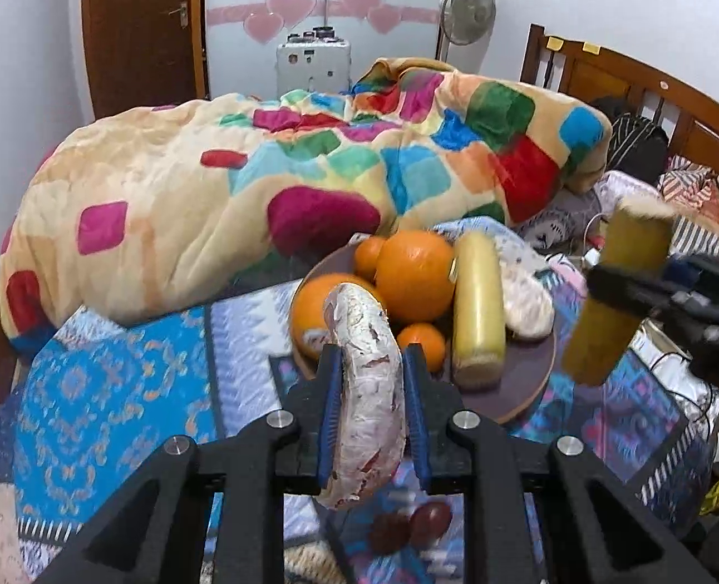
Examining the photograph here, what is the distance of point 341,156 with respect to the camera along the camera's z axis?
1.791 feet

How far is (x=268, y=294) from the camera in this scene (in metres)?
0.284

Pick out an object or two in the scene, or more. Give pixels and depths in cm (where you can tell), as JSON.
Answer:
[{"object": "brown plate", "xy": [530, 382], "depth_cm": 19.9}, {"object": "wooden headboard", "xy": [680, 104]}, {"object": "bulky colourful quilt", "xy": [290, 177], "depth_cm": 42.8}]

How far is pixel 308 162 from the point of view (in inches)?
21.45

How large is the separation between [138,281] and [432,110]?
71.7 centimetres

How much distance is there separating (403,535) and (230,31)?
2.071m

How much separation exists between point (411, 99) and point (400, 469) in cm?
86.6

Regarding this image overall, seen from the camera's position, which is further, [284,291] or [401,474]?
[284,291]

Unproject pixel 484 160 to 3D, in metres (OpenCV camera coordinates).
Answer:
(0.227, -0.237, 0.559)

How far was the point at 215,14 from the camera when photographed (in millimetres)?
1245

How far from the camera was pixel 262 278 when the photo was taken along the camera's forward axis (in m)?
0.433

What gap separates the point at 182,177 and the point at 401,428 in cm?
49.5

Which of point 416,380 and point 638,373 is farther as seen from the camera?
point 638,373

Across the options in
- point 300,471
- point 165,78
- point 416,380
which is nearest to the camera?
point 300,471

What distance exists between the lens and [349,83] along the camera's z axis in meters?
1.455

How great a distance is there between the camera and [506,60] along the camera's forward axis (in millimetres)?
1391

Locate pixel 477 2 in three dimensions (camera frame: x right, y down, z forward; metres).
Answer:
(0.574, -1.433, 1.170)

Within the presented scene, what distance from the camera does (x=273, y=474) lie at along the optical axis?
0.067m
